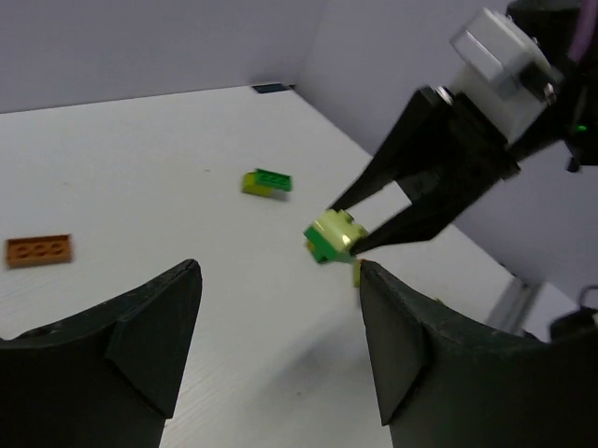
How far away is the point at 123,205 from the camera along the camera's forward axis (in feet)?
1.66

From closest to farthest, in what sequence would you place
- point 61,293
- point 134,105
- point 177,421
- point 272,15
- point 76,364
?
point 76,364 → point 177,421 → point 61,293 → point 134,105 → point 272,15

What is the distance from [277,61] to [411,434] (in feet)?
2.99

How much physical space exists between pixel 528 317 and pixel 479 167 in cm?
54.5

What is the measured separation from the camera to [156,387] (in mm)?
103

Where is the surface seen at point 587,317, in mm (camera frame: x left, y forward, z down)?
(-365, 449, 112)

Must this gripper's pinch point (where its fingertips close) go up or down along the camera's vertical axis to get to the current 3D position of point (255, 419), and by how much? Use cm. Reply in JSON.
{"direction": "down", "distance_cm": 18.5}

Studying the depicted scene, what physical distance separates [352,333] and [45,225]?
415 mm

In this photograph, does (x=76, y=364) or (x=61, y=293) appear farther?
(x=61, y=293)

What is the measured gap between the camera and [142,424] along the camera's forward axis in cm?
9.4

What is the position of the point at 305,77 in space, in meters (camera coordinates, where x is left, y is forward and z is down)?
(-0.035, 0.965, -0.395)

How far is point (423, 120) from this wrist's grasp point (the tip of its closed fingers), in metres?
0.17

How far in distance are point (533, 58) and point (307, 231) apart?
177 millimetres

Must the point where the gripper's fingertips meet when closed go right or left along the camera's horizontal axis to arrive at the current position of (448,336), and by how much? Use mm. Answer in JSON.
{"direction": "right", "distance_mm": 36}

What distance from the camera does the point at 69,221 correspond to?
46.0 cm

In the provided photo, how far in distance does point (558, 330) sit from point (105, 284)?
572mm

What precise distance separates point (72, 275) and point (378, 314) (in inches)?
16.16

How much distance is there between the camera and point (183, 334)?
127mm

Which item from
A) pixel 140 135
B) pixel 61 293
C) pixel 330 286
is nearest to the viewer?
pixel 61 293

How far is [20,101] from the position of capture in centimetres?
54.7

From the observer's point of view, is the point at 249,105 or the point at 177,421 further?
the point at 249,105

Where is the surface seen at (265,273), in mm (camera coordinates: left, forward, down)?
(37, 515, 65)

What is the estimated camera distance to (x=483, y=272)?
696mm

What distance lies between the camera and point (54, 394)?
0.198 feet

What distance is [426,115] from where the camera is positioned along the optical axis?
252mm

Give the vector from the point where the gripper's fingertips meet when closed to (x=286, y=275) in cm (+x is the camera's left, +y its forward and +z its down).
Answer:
(0.3, 37.5, 5.2)

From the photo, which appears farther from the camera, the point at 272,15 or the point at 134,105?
the point at 272,15
